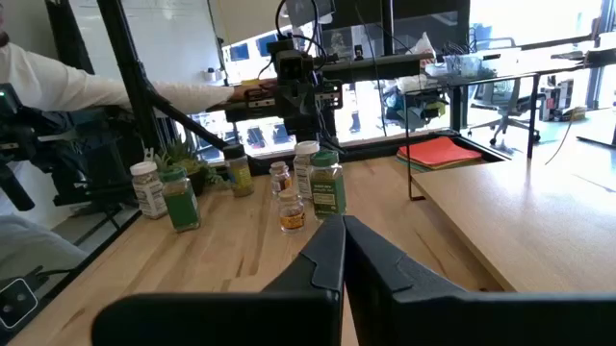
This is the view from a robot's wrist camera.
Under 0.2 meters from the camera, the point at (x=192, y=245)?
no
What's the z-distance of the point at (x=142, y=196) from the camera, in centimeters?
around 59.2 centimeters
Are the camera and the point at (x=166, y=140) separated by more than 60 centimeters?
yes
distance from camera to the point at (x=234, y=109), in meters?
around 0.594 meters
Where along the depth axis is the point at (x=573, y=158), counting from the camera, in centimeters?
around 252.2 centimeters
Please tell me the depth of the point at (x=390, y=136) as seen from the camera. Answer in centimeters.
around 81.6 centimeters
